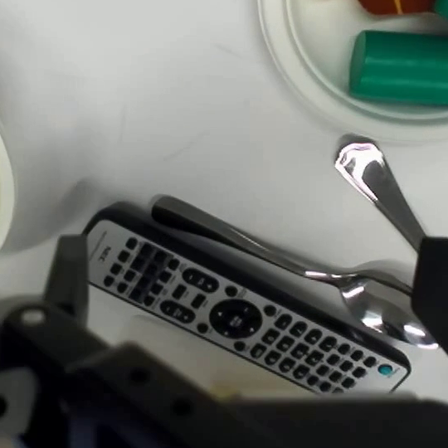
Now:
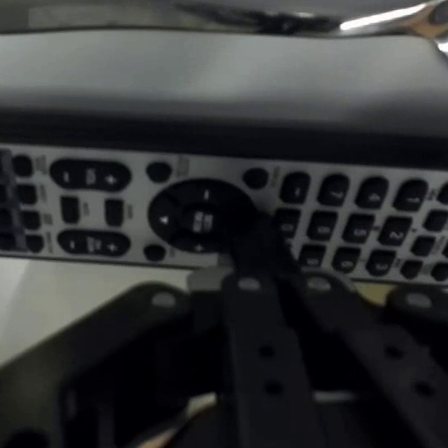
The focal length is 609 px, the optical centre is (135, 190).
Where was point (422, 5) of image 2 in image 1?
[339, 275]
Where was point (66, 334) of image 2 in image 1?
on the gripper
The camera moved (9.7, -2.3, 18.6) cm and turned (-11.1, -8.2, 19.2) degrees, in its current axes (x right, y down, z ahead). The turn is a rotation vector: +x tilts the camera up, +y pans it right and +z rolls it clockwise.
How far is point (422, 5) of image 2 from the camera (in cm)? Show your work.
Same point in image 1: (339, 275)
Lens distortion: small
With the camera's turn undone = (339, 275) rotated by (11.1, 8.2, -19.2) degrees = (439, 68)
Shift in y = 68 - 5 = 63 px
Pixels from centre = 68 - 190 = -122 px
Depth = (focal length * move down - pixels from centre * move ahead) / shift = (609 * (-2.3) - (-122) * 18.6) / 63 = (-1400.7 - (-2269.2)) / 63 = 868.5 / 63 = 13.8 cm
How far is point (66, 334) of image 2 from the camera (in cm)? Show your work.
Same point in image 1: it moves with the camera, so can't triangulate
Depth by eye ~ 10.8 cm
